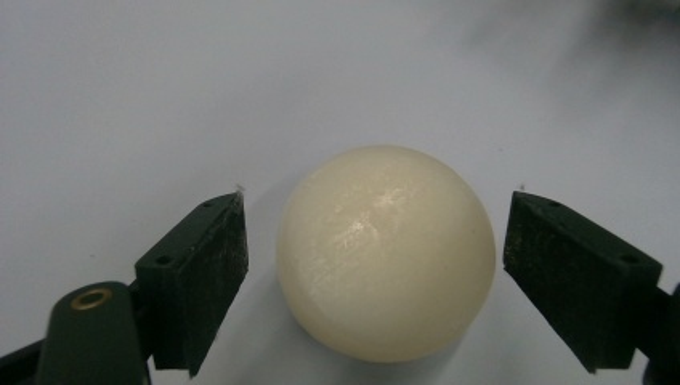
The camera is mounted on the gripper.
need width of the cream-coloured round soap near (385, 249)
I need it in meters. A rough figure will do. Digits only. 0.06
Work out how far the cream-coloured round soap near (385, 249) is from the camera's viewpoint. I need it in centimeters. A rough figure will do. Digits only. 10
